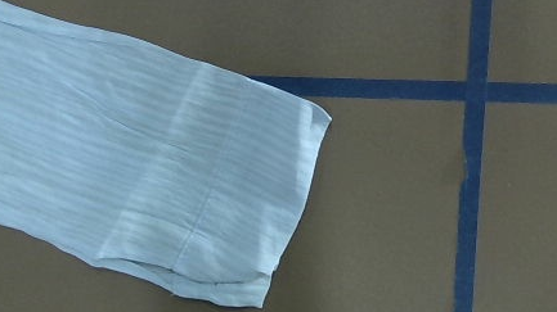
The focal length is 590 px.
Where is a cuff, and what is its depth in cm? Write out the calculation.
Pixel: (246, 181)
Endpoints: (213, 300), (295, 97)
Apparent size = sqrt((295 - 213)**2 + (300 - 97)**2) = 219 px
Real size ~ 11.9 cm
Distance = focal length * real size / apparent size = 590 * 11.9 / 219 = 32.1 cm
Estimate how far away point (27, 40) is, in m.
0.323
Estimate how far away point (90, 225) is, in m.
0.327
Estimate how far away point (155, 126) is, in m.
0.320
